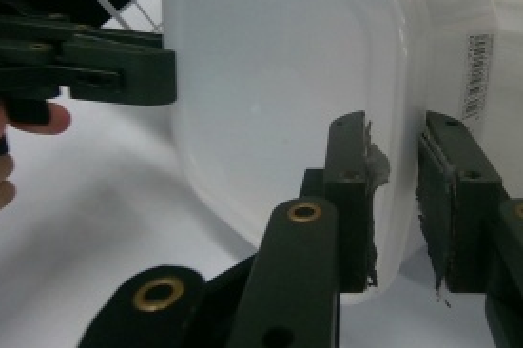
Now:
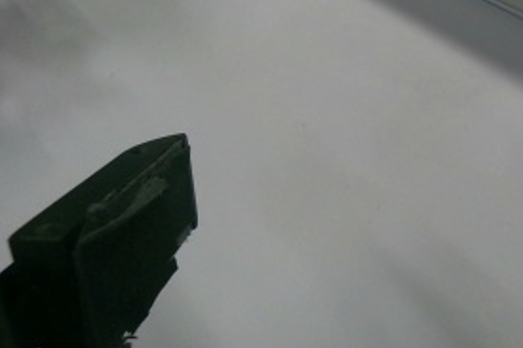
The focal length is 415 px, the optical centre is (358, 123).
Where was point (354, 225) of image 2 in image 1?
out of view
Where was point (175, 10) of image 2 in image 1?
[51, 257]
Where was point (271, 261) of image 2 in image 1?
out of view
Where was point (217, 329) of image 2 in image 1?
out of view
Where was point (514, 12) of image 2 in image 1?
hidden
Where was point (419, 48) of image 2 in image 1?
hidden
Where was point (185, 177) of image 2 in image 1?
on the gripper
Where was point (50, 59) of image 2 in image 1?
out of view
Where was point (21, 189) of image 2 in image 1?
out of view
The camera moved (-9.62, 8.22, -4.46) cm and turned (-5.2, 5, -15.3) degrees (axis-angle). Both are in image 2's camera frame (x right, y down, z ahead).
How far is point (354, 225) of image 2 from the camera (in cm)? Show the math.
Same point in image 1: out of view, so can't triangulate
Estimated depth ≈ 18.3 cm
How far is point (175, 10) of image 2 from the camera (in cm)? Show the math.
Same point in image 1: (51, 257)
Lens distortion: small
Without the rotation = (51, 257) rotated by (5.2, -5, 15.3) degrees = (-25, 131)
Shift in x = -25 - 175 = -200 px
Pixels from centre = -25 - 358 = -383 px
Depth = (focal length × move right - pixels from centre × move ahead) / shift = (415 × (-9.62) - (-383) × (-4.46)) / (-200) = (-3992.3 - 1708.18) / (-200) = -5700.48 / (-200) = 28.5 cm
